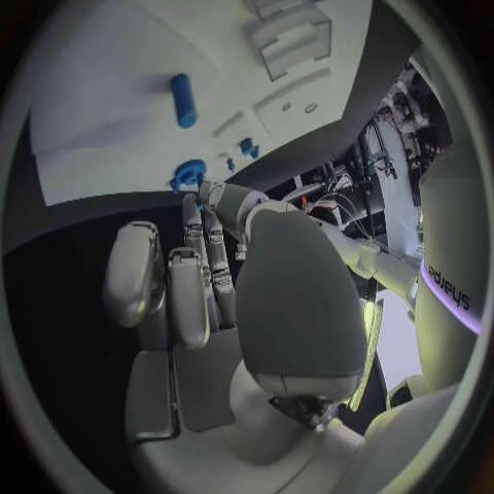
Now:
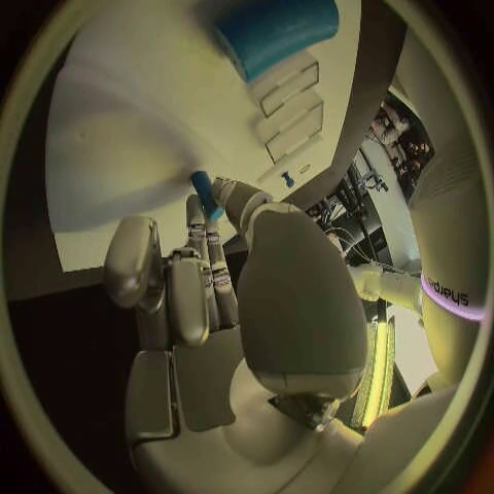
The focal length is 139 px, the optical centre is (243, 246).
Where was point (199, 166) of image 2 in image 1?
[184, 69]
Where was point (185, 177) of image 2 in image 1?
[169, 81]
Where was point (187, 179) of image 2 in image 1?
[171, 84]
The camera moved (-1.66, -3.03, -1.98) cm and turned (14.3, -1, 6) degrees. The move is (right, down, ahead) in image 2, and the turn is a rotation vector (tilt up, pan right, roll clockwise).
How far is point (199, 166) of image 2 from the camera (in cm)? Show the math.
Same point in image 1: (184, 69)
Lens distortion: too large to triangulate
Estimated depth ≈ 12.1 cm
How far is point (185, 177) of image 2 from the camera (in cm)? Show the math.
Same point in image 1: (169, 81)
Lens distortion: too large to triangulate
Estimated depth ≈ 12.3 cm
